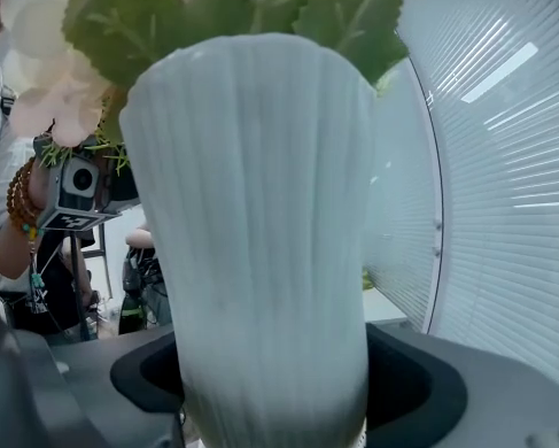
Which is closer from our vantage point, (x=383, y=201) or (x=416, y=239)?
(x=416, y=239)

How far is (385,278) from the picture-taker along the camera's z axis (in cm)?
90.8

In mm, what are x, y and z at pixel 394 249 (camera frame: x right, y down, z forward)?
(620, 128, 828)

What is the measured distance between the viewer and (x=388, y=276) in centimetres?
86.9

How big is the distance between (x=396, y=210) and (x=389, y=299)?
0.50 m

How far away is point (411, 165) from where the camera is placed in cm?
66.8

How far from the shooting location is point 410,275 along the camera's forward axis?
66.4 cm

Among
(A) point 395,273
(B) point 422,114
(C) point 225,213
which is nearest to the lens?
(C) point 225,213

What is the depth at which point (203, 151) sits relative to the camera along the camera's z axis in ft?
0.30

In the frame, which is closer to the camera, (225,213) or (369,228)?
(225,213)

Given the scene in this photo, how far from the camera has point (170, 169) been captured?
0.09m

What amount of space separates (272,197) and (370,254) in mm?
1266

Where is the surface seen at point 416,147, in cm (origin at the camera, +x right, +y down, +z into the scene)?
(58.7, -34.8, 61.9)

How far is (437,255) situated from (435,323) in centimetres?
26.5

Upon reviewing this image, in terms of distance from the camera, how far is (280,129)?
0.302ft

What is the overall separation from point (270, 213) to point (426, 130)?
0.83m

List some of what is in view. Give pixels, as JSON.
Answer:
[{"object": "white ribbed wrap", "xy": [262, 240]}]

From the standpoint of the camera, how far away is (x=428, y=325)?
1.557 feet
